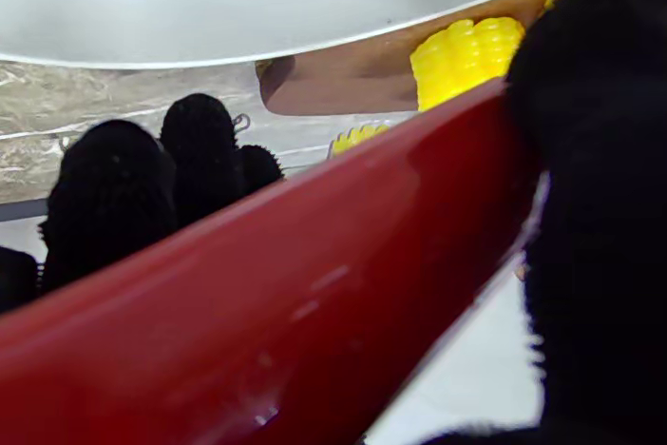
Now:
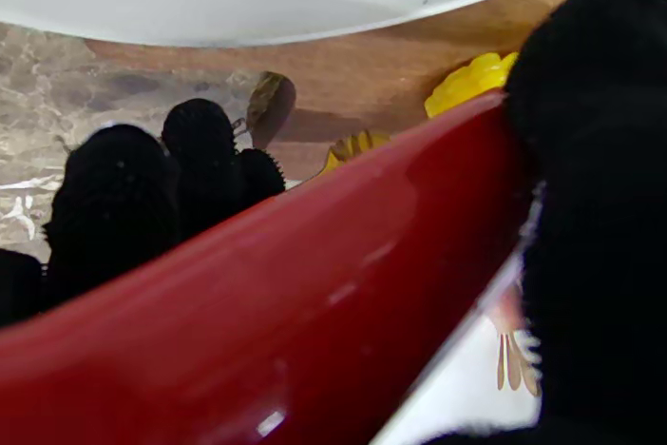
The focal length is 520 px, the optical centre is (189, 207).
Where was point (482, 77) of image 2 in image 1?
[458, 41]
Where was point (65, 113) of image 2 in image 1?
[98, 78]
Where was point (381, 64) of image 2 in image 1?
hidden
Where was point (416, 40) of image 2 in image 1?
hidden
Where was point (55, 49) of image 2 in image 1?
hidden
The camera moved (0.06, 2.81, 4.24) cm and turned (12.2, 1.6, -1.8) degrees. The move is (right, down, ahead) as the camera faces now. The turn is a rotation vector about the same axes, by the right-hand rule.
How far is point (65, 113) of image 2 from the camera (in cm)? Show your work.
Same point in image 1: (98, 78)
Lens distortion: small
Corrected for the turn = (98, 78) rotated by (-12.2, -1.6, 1.8) degrees = (88, 188)
Shift in y = 188 - 113 = 75 px
Pixels from centre = 188 - 207 = -19 px
Depth = (focal length * move down - pixels from centre * move ahead) / shift = (520 * 2.81 - (-19) * 4.24) / 75 = (1461.2 - (-80.56)) / 75 = 1541.76 / 75 = 20.6 cm
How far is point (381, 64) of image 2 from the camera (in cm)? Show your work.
Same point in image 1: hidden, so can't triangulate
Depth: about 19.3 cm
